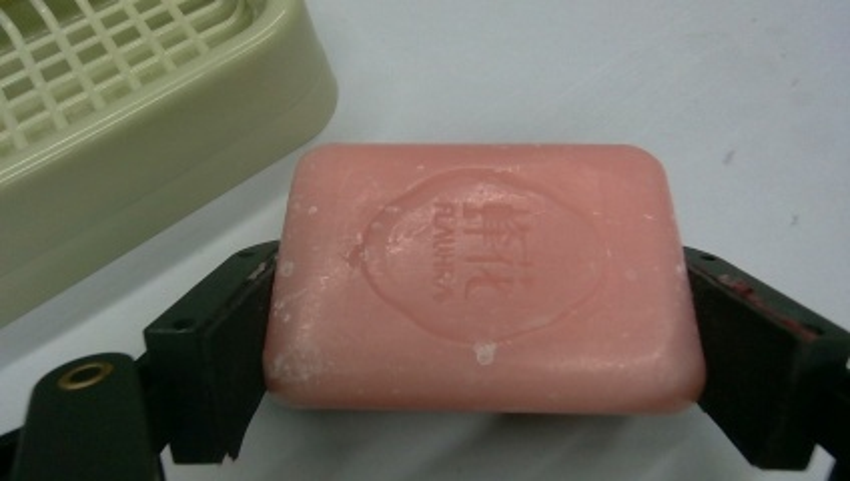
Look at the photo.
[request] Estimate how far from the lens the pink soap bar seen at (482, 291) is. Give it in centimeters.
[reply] 7.2 centimeters from the camera.
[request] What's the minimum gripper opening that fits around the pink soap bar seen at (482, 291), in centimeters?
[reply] It measures about 4.7 centimeters.
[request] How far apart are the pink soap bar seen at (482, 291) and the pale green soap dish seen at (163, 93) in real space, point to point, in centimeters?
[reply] ~7.8 centimeters
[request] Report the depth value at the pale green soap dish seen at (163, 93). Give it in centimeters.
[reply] Somewhere near 9.0 centimeters.
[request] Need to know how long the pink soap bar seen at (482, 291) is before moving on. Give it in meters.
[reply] Best guess, 0.071 meters.
